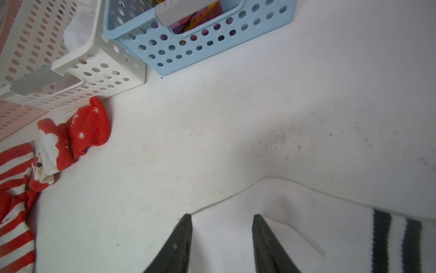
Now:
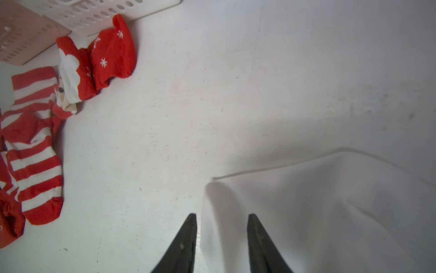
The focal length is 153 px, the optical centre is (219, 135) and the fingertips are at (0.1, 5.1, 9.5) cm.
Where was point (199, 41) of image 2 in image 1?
[160, 110]
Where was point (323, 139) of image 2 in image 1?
[252, 171]
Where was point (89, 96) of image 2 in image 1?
[67, 165]
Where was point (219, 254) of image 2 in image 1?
out of view
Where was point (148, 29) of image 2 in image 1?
[120, 104]
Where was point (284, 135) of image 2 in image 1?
[228, 173]
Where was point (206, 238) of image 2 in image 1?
out of view
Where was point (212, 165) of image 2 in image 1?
[178, 207]
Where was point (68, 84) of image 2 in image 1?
[47, 159]
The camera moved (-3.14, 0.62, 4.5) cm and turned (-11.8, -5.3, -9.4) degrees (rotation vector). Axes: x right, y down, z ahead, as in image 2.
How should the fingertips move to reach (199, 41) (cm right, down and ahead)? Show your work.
Same point in image 1: (160, 110)
Lens distortion: small, but non-square pixels can throw off triangulation
Depth by eye: about 16.5 cm
Right of the camera: about -2.2 cm
Down from the camera: about -9.5 cm
From the fingertips = (right, down, depth) - fingertips = (-2.2, -9.5, 16.5) - (0.1, 5.1, 9.5) = (-2.3, -14.6, 7.0) cm
Between the fingers? no
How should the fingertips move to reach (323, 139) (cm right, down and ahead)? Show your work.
Same point in image 1: (252, 171)
Lens distortion: small
Without the rotation = (252, 171) rotated by (11.8, 5.3, 9.4) degrees = (262, 145)
Disparity in x = 262 - 323 = -61 px
Pixels from centre = 262 - 219 = 43 px
Depth = (focal length * move right - pixels from centre * move ahead) / disparity = (153 * (-3.14) - 43 * 4.5) / (-61) = (-480.42 - 193.5) / (-61) = -673.92 / (-61) = 11.0 cm
Right of the camera = (x - centre x) * depth / focal length = (323 - 219) * 11.0 / 153 = 7.5 cm
Down from the camera = (y - centre y) * depth / focal length = (139 - 135) * 11.0 / 153 = 0.3 cm
From the fingertips = (right, down, depth) - fingertips = (7.5, 0.3, 11.0) - (0.1, 5.1, 9.5) = (7.4, -4.8, 1.5) cm
Between the fingers? no
